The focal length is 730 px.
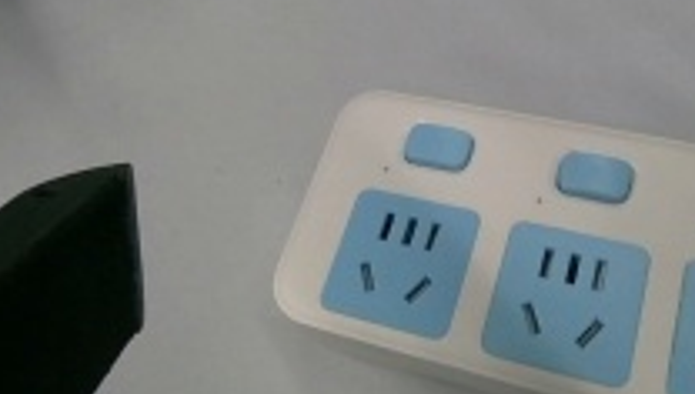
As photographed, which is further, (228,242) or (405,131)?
(228,242)

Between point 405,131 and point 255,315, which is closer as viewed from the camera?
point 405,131

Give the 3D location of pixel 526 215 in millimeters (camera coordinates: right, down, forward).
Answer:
(46, 5, 182)

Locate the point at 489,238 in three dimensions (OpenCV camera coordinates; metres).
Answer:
(0.036, 0.010, 0.182)

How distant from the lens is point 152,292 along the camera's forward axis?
0.238 m

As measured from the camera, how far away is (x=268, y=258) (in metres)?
0.231

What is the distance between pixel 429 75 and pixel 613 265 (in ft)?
0.324

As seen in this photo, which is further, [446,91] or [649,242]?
[446,91]

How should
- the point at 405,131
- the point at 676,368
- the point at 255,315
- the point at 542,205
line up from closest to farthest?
1. the point at 676,368
2. the point at 542,205
3. the point at 405,131
4. the point at 255,315

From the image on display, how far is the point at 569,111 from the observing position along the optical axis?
222 millimetres

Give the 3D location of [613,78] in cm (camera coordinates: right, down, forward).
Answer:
(8.5, -3.8, 22.3)

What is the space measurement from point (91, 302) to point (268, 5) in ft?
0.686

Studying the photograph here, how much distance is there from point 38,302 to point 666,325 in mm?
136

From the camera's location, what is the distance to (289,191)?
0.784ft

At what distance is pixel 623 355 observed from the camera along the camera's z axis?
162 millimetres

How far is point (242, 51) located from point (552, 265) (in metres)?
0.147

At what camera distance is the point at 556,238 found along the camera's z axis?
177 mm

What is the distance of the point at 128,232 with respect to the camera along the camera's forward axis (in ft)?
0.309

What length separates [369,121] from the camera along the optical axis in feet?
0.680

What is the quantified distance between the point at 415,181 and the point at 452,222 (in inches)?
0.62

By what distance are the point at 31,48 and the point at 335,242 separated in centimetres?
17.9

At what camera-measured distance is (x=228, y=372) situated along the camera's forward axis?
220 millimetres

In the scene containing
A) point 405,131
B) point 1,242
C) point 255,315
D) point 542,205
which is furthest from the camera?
point 255,315
